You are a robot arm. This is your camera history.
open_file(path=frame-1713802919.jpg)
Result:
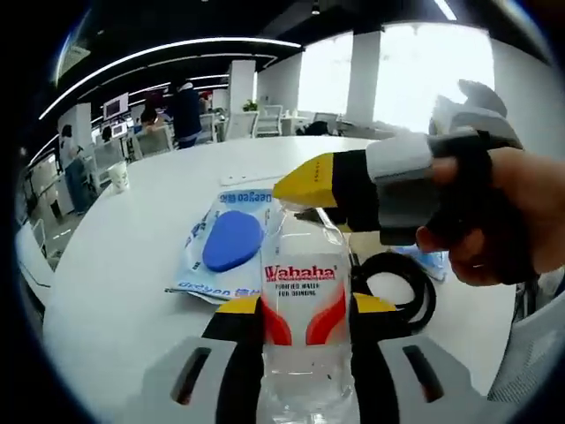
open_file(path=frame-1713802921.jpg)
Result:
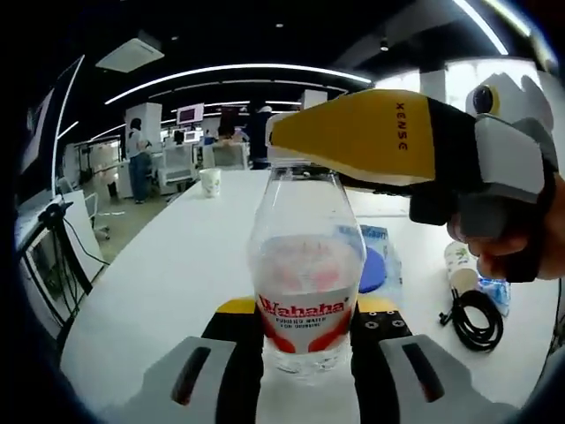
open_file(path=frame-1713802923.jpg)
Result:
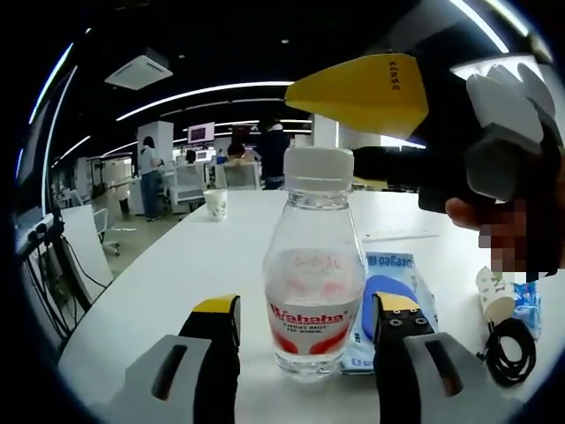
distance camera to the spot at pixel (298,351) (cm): 9
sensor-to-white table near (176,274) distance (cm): 25
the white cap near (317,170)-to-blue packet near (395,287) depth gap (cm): 15
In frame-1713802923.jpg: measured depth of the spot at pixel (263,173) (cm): 227
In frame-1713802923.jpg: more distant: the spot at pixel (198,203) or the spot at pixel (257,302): spot at pixel (198,203)
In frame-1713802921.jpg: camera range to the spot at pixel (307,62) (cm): 308
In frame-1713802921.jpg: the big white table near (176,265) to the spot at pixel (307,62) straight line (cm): 450
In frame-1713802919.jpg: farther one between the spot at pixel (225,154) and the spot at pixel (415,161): spot at pixel (225,154)
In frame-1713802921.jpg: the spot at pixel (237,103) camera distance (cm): 455
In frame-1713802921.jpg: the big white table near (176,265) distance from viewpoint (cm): 24
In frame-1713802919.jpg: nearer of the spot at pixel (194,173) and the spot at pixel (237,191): spot at pixel (237,191)
